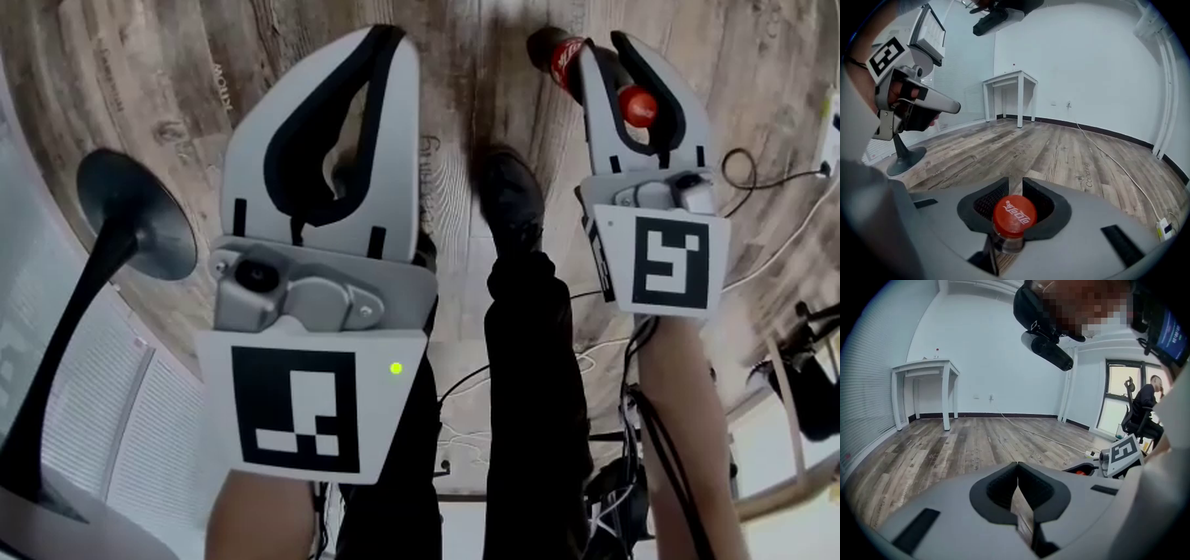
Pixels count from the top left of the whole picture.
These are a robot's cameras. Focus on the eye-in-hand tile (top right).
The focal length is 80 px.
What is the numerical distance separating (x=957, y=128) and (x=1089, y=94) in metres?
2.137

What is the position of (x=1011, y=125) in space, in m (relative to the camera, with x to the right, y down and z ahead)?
(-0.067, -0.158, 1.276)

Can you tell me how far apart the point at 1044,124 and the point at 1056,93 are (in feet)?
1.919

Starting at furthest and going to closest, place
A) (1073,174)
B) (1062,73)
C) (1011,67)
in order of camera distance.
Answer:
(1011,67)
(1062,73)
(1073,174)

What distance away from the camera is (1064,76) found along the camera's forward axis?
1.074m

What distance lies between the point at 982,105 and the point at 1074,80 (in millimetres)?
1671

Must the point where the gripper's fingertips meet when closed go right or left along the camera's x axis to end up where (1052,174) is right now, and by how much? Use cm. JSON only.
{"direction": "right", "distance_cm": 19.4}

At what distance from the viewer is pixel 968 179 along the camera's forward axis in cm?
33.6

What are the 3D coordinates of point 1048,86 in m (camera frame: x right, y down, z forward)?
(0.557, -0.869, 1.278)

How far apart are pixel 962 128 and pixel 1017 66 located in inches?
62.38

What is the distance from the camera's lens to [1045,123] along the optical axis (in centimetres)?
147.0

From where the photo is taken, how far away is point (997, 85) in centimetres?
122.9

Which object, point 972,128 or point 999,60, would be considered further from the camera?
point 999,60

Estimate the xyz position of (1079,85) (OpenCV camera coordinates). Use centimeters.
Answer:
(100.3, -80.1, 99.8)

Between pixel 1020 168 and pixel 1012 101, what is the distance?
1.643 m

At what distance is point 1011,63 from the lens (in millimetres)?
1412

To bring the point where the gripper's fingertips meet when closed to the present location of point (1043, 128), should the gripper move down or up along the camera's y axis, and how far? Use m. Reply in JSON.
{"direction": "up", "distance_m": 0.170}

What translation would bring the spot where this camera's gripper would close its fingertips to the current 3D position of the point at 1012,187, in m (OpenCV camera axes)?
(-0.007, 0.166, 0.216)

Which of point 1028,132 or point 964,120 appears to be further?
point 964,120

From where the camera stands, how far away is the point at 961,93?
1.091 meters

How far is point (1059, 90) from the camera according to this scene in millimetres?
1202

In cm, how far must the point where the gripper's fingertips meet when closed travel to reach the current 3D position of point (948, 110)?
13.6

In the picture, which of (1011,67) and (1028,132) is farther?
(1011,67)

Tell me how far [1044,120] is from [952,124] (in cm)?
159.4

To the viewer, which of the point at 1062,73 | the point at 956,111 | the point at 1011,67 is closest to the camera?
the point at 956,111

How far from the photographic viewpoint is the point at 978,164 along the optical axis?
441 millimetres

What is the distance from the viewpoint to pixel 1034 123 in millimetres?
1462
